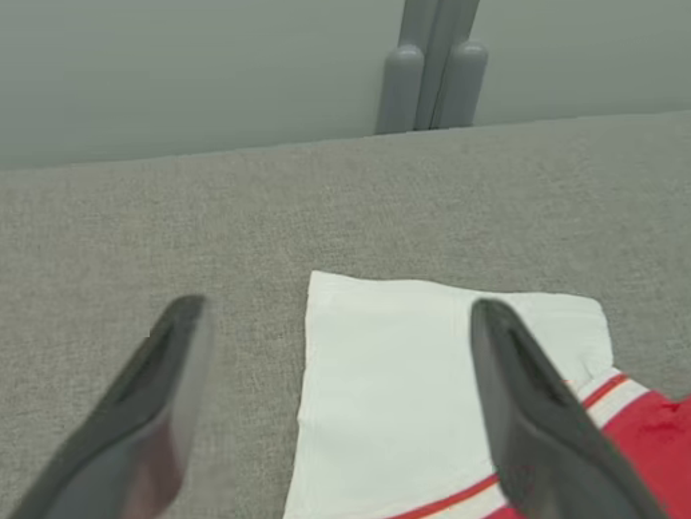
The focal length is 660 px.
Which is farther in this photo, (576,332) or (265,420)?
(576,332)

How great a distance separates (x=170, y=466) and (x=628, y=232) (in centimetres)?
31.6

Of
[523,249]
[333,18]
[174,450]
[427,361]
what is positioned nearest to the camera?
[174,450]

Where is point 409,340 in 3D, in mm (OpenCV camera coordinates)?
(28, 36, 288)

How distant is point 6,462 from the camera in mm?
244

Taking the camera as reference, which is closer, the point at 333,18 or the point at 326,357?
the point at 326,357

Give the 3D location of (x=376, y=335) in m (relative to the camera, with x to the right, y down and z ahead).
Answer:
(0.014, 0.033, 0.289)

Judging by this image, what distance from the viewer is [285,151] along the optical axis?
0.391 m

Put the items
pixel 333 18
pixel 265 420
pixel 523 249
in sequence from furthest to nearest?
pixel 333 18 > pixel 523 249 > pixel 265 420

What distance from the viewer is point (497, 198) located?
359 millimetres

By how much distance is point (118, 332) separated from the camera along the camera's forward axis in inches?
11.15

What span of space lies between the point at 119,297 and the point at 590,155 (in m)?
0.282

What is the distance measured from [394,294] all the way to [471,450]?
8.0 centimetres

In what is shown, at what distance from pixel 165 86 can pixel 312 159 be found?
0.321m

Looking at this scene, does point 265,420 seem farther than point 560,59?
No

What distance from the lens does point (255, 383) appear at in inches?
10.70

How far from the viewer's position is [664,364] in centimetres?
29.2

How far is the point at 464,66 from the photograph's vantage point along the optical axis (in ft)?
2.259

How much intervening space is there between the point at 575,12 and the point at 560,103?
11.6 centimetres

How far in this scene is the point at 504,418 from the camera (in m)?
0.086

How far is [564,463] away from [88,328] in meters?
0.251

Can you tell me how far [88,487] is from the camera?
0.226 ft

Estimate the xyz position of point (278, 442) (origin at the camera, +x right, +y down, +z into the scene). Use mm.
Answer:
(-26, 72, 256)
